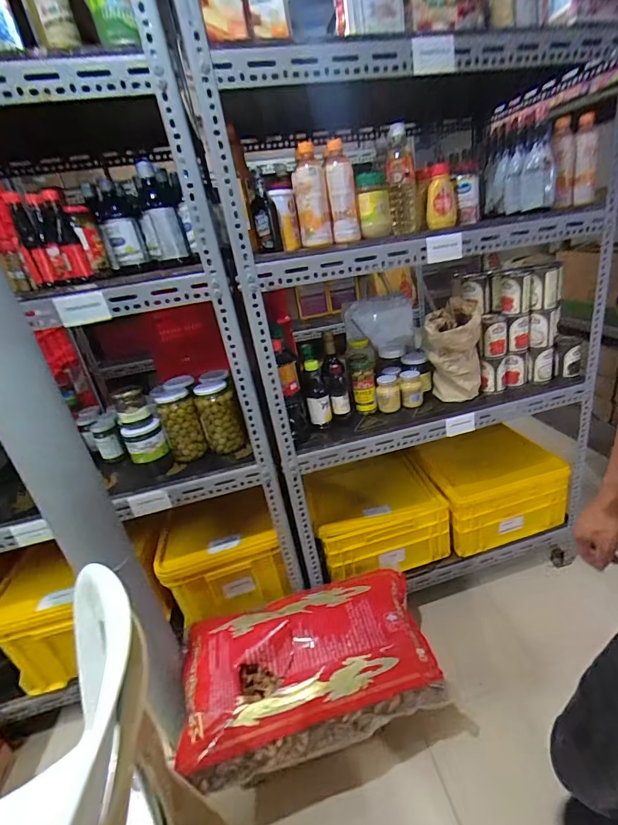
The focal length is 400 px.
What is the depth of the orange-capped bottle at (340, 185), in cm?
81.1
